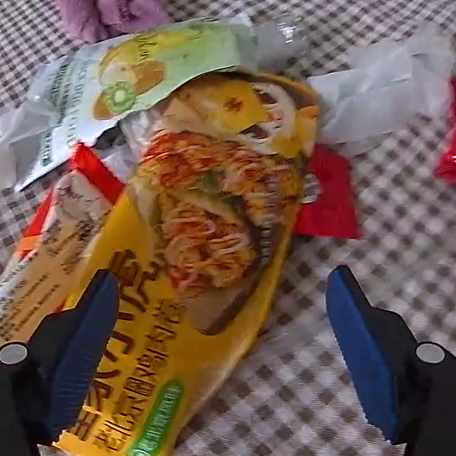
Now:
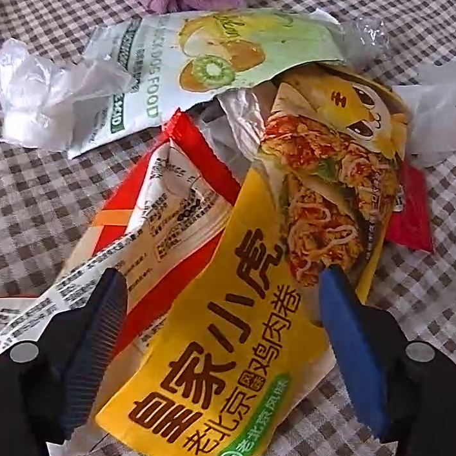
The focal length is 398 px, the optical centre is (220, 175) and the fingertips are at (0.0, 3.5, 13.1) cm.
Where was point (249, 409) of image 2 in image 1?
[143, 412]
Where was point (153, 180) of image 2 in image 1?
[53, 208]
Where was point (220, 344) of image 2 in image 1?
[103, 353]
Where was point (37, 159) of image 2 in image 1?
out of view
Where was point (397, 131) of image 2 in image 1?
[303, 127]
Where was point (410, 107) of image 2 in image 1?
[326, 97]
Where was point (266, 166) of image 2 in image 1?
[136, 188]
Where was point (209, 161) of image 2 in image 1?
[110, 183]
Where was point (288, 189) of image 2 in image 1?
[160, 207]
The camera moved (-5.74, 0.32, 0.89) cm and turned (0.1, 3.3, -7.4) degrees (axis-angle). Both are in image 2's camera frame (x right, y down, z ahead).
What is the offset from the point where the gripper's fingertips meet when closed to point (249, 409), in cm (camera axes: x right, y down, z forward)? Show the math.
In image 1: (143, 412)
Lens distortion: too large to triangulate
Depth ≈ 12.0 cm
Right of the camera ≈ 1.0 cm
Down from the camera ≈ 8.0 cm
Offset = (right, down, depth) − fingertips = (1.0, 8.0, 12.0) − (0.0, 3.5, 13.1) = (1.0, 4.5, -1.1) cm
Is that point where the fingertips would close? no
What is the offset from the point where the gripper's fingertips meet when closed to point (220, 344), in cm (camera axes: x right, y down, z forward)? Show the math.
In image 1: (103, 353)
Lens distortion: too large to triangulate
Depth ≈ 11.9 cm
Right of the camera ≈ 0.0 cm
Down from the camera ≈ 5.4 cm
Offset = (right, down, depth) − fingertips = (0.0, 5.4, 11.9) − (0.0, 3.5, 13.1) = (0.0, 1.9, -1.2) cm
Is that point where the fingertips would close? maybe
